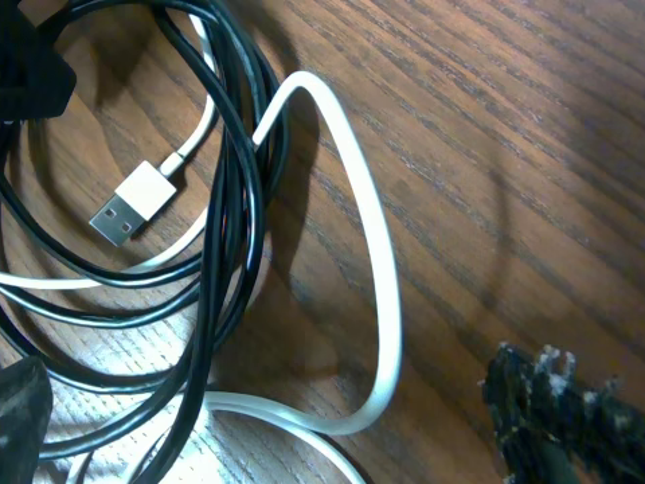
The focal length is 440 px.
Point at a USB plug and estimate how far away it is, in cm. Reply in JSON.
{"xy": [147, 190], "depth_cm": 13.9}
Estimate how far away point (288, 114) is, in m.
0.13
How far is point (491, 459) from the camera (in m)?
0.11
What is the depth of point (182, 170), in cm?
14.0
